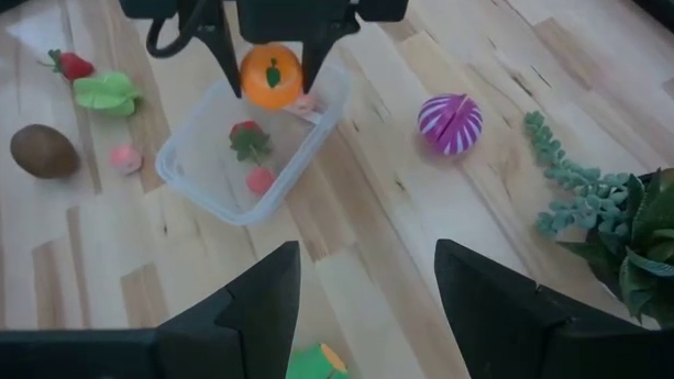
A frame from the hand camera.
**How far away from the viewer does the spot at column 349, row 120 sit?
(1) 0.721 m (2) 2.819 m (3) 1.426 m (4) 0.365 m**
(4) 0.365 m

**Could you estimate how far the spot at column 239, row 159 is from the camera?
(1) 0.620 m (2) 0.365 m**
(2) 0.365 m

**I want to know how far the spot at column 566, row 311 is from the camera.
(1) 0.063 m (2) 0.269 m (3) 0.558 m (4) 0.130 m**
(1) 0.063 m

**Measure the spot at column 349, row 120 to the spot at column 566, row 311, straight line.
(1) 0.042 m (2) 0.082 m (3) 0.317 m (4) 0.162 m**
(3) 0.317 m

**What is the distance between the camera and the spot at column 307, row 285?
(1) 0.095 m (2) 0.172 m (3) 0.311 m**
(3) 0.311 m

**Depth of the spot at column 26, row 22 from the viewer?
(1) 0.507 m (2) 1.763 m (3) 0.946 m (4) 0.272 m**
(1) 0.507 m

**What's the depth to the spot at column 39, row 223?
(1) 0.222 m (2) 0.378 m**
(2) 0.378 m

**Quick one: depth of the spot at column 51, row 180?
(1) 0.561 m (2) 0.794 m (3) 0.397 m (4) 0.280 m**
(3) 0.397 m

